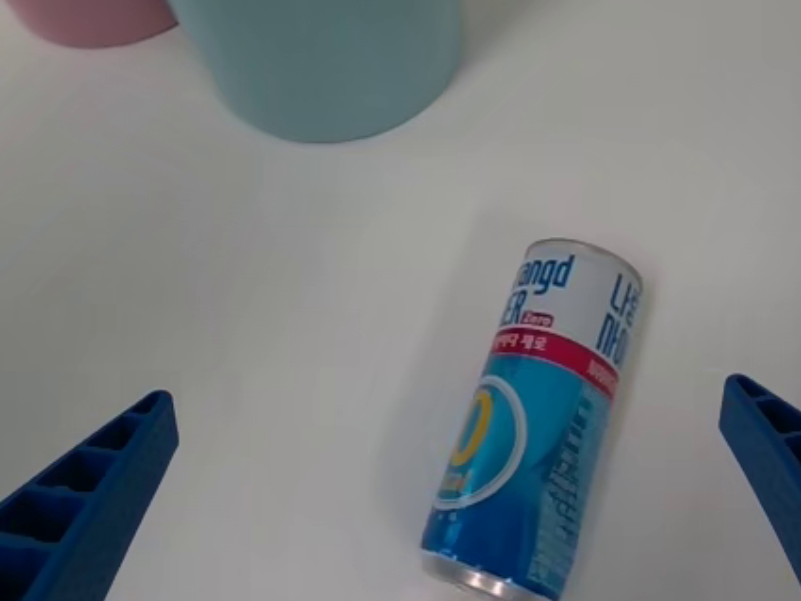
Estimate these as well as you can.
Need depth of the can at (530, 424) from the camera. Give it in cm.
26.8cm
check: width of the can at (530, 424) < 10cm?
yes
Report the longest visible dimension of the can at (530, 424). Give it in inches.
5.3in
